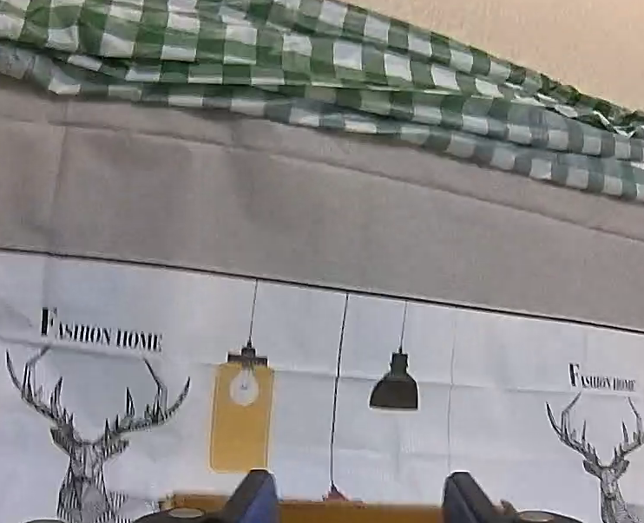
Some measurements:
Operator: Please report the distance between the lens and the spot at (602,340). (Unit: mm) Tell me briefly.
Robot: From where the picture was taken, the spot at (602,340) is about 784 mm away.
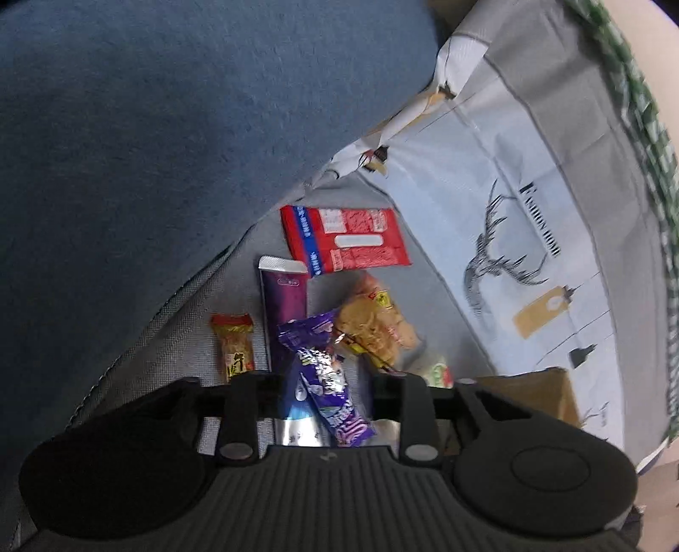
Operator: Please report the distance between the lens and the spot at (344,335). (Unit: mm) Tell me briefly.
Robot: From where the picture was taken, the spot at (344,335) is about 217 mm away.
